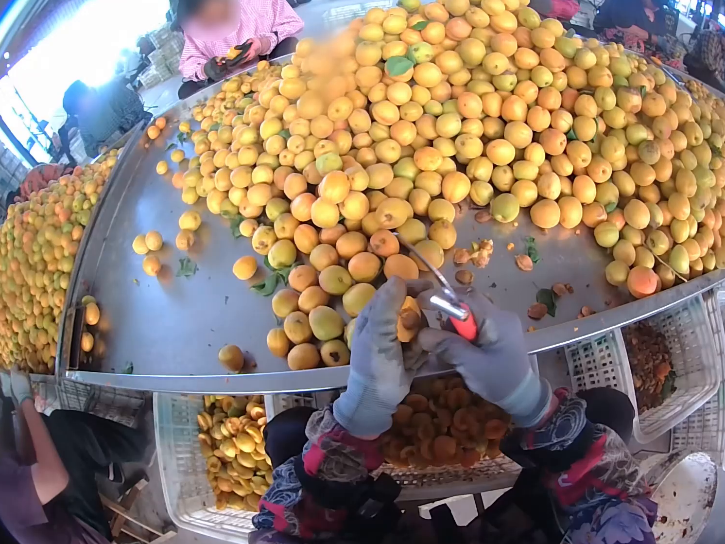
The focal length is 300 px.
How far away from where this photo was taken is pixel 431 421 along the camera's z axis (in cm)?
59.2

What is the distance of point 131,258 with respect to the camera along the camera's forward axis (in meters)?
0.618

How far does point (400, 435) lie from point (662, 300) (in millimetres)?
592

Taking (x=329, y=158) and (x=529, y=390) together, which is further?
(x=329, y=158)

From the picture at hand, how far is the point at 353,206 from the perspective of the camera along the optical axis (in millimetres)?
426

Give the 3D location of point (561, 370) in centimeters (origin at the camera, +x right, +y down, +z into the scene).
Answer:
(54.1, 27.2, 65.5)

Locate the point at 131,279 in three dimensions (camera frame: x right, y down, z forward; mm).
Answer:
(-577, 15, 579)

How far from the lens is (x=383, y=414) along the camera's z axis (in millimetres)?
257

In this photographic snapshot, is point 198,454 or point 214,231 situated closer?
point 214,231

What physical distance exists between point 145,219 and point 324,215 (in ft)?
2.022

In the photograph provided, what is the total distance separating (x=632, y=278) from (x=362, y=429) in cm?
42.9

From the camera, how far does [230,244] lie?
533 millimetres

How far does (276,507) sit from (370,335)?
21.6 centimetres

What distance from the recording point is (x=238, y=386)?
35.4 cm

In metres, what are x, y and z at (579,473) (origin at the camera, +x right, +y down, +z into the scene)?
(0.205, 0.197, 0.181)

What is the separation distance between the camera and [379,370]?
0.795 ft

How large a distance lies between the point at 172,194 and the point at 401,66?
0.655m

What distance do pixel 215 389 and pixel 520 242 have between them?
50.0 cm

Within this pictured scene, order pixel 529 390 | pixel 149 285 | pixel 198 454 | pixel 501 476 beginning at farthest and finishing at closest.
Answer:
pixel 198 454
pixel 149 285
pixel 501 476
pixel 529 390

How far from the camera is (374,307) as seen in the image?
26.5 cm

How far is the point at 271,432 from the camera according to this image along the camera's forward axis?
0.337 meters

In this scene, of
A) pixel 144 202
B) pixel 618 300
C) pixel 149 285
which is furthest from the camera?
pixel 144 202

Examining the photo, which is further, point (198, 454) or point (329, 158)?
point (198, 454)
